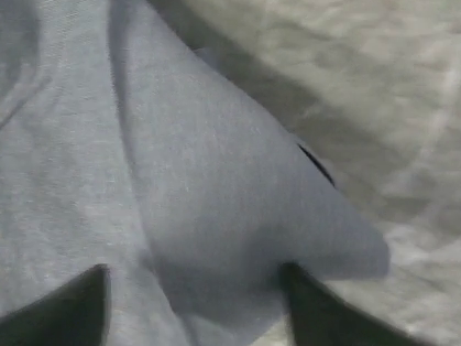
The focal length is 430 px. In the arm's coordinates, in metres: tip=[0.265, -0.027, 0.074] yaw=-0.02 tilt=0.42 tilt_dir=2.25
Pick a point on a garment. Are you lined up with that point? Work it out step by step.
Garment: pixel (42, 137)
Spot straight below the gripper: (212, 241)
Offset right in the picture ≈ -0.091 m
Offset up in the picture ≈ 0.021 m
Picture right, in the arm's axes = (cos(yaw), sin(yaw)) = (cos(-0.02), sin(-0.02)) = (1.000, -0.020)
Picture up, in the arm's axes = (-sin(yaw), cos(yaw)) = (0.020, 1.000)
Move = offset right × picture right + offset up × picture up = -0.091 × (1.000, -0.020) + 0.021 × (0.020, 1.000) = (-0.091, 0.023) m
Goal = tip + move = (0.265, -0.027) + (-0.091, 0.023) = (0.174, -0.004) m
Length of the move = √((-0.091)² + 0.023²) = 0.094 m
Lined up (within 0.02 m)? 0.094 ≥ 0.02, so no
